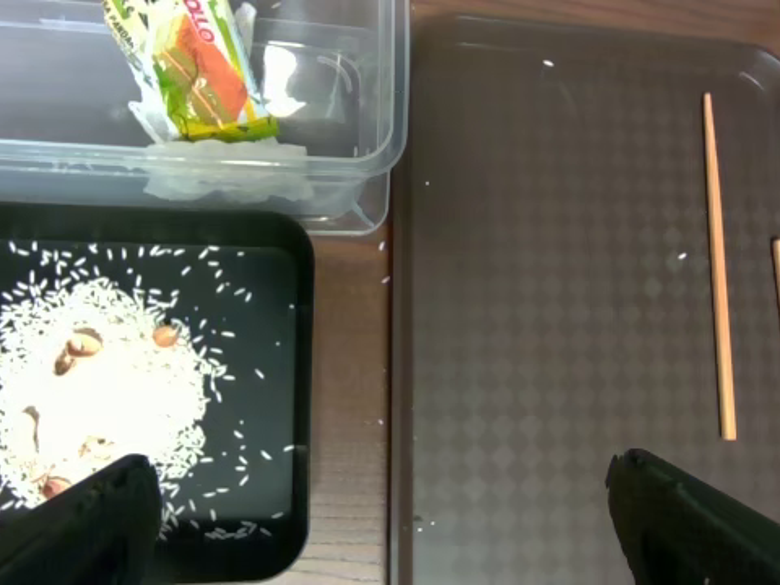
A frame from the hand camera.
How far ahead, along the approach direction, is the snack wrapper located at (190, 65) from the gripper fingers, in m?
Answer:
0.212 m
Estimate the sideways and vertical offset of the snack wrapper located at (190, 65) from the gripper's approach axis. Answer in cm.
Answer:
left: 9.4 cm; up: 5.9 cm
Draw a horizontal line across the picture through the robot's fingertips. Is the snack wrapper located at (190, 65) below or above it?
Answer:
above
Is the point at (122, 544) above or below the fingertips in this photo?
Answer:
below
